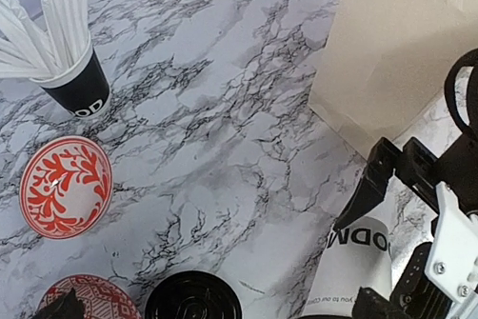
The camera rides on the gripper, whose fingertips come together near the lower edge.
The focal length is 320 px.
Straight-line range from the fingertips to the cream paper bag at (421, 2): 221 millimetres.
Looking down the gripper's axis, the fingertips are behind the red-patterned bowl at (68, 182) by 241 millimetres.
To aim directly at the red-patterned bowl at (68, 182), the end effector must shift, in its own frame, down.
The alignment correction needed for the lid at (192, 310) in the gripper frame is 22 millimetres to the left and 175 millimetres down.
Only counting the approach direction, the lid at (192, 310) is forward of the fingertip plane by 129 millimetres.
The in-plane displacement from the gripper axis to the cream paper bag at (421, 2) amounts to 139 millimetres to the right and 104 millimetres up.
